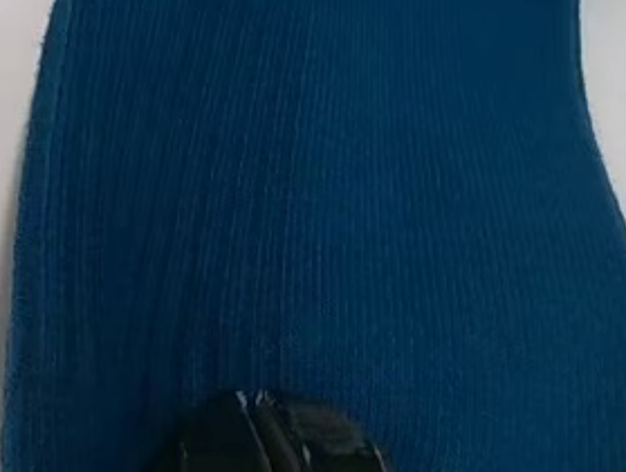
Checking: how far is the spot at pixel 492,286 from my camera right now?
111 mm.
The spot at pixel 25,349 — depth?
87 mm.
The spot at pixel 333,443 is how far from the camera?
75 mm.
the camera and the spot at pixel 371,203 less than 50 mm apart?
No.
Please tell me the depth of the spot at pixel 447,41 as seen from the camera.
127 mm.
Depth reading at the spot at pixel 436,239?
113 mm.
